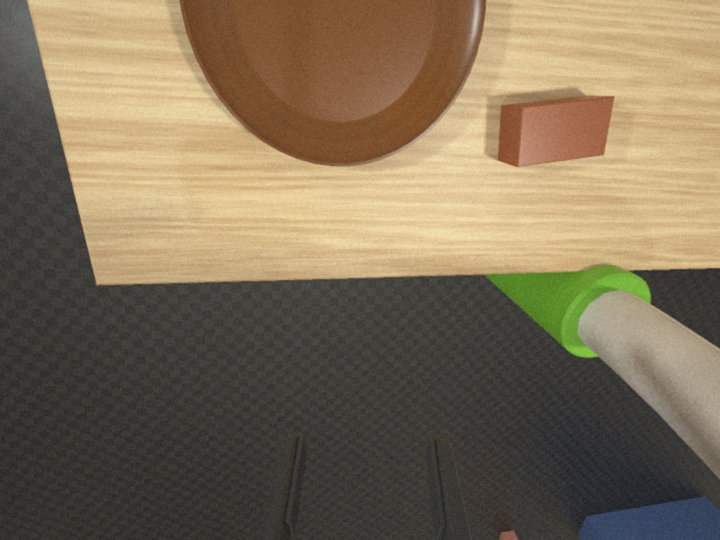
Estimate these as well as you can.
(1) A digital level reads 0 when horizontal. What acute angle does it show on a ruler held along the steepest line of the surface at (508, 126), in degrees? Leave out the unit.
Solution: 90
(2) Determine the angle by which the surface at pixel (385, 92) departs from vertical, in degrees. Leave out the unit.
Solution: 90
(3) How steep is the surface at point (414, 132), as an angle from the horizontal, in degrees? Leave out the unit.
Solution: 37
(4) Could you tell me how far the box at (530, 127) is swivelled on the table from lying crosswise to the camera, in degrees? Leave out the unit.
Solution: 5
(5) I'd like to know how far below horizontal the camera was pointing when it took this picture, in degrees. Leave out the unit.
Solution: 63
